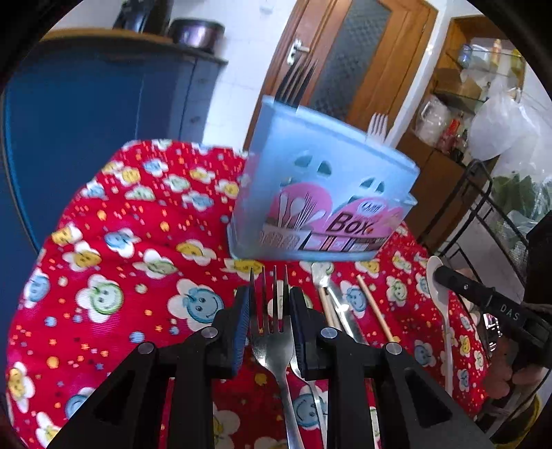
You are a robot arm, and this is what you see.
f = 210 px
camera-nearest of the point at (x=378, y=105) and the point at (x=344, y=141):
the point at (x=344, y=141)
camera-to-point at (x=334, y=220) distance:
17.9 cm
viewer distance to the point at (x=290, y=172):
14.4 cm
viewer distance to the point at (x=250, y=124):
122.9 cm
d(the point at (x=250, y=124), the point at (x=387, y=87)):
95.0 cm
